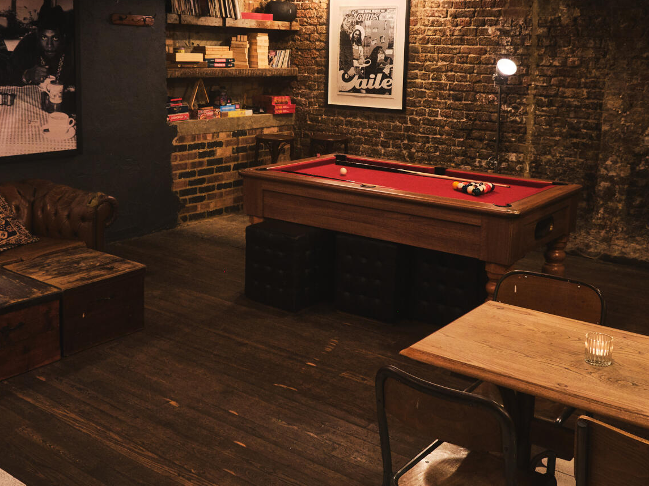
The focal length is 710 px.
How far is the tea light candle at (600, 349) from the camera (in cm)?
199.1
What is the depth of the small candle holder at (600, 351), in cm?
199.1
